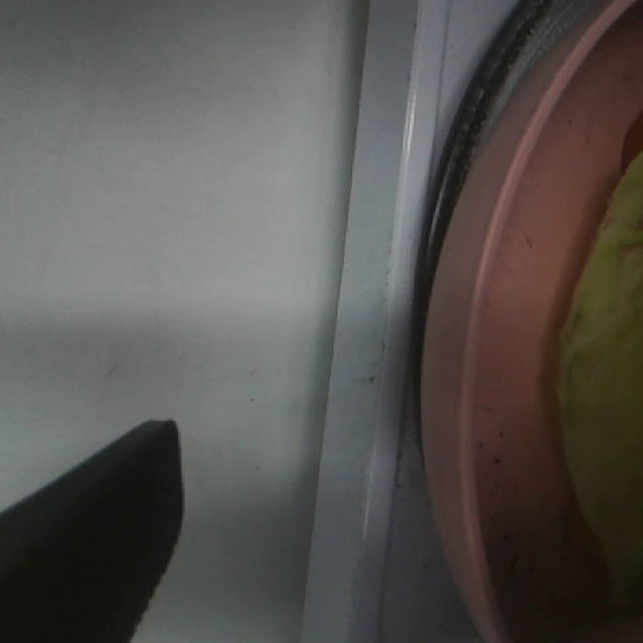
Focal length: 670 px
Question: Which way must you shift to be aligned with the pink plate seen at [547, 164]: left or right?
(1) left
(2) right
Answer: (2)

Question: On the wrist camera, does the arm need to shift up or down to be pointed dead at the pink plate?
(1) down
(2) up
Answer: (2)

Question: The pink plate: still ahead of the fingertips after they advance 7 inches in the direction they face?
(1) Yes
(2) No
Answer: (2)

